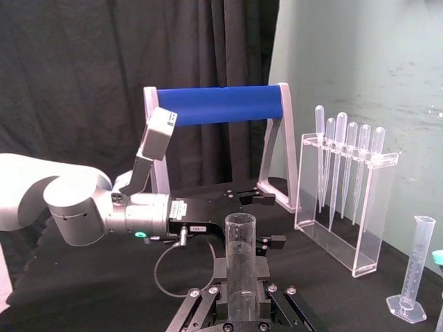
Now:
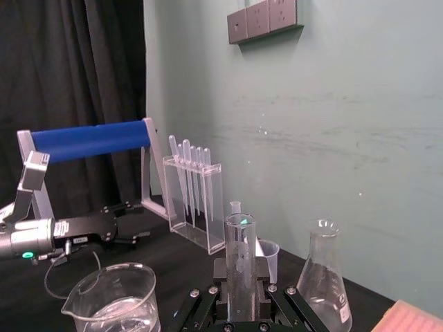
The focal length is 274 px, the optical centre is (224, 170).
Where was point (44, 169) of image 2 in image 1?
[169, 133]
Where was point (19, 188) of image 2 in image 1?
[139, 154]
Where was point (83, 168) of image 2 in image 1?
[198, 137]
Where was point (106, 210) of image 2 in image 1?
[230, 195]
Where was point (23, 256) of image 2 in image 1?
[136, 235]
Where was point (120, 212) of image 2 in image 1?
[246, 200]
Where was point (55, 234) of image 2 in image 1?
[170, 215]
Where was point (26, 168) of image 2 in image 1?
[149, 129]
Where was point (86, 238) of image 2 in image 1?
[204, 228]
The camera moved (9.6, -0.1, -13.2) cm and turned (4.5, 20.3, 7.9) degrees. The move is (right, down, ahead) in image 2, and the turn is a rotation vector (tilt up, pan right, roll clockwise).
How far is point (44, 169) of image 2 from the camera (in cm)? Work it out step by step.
In image 1: (169, 133)
Lens distortion: small
Corrected for the turn = (169, 133) rotated by (-4.5, -20.3, -7.9) degrees = (52, 167)
Parallax in x = 52 - 44 = 8 px, too small to triangulate
Depth: about 35.7 cm
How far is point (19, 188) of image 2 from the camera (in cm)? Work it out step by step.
In image 1: (139, 154)
Lens distortion: small
Corrected for the turn = (139, 154) rotated by (-4.5, -20.3, -7.9) degrees = (14, 197)
Parallax in y = 197 - 188 = 9 px, too small to triangulate
Depth: about 36.6 cm
